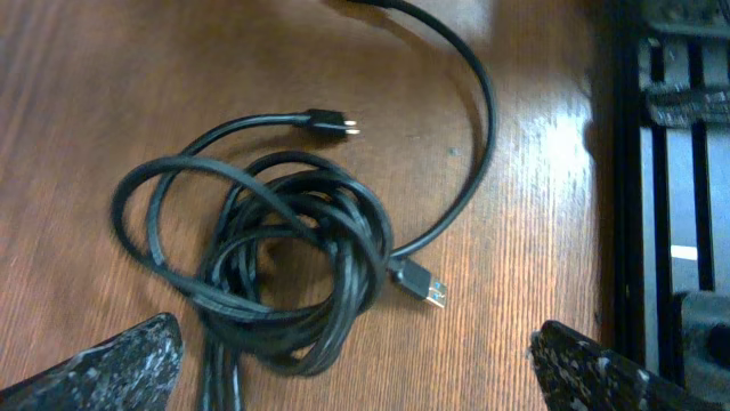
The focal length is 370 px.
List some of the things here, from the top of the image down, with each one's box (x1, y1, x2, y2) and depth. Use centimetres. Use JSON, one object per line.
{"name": "black cable", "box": [112, 0, 496, 411], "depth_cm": 15.2}
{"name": "black plastic crate", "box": [614, 0, 730, 384], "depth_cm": 18.1}

